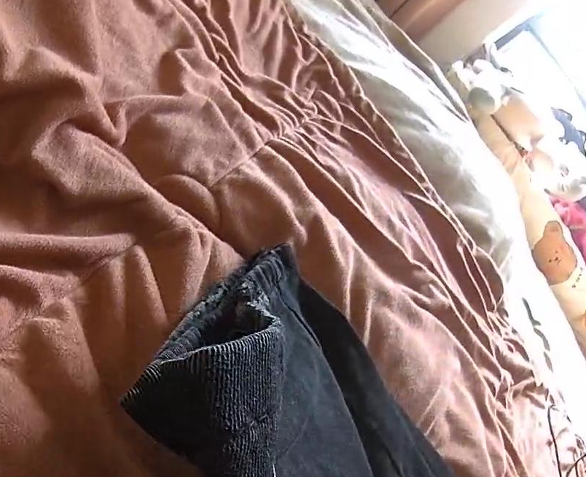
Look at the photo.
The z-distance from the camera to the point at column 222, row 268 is 26.7 centimeters.
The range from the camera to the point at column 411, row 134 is 66.7 centimeters.
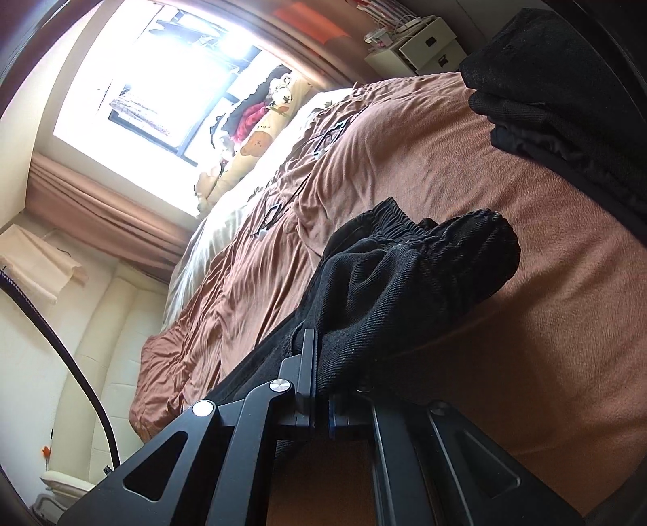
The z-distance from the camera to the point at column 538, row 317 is 10.7 centimeters.
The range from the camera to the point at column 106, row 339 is 105.5 centimeters.
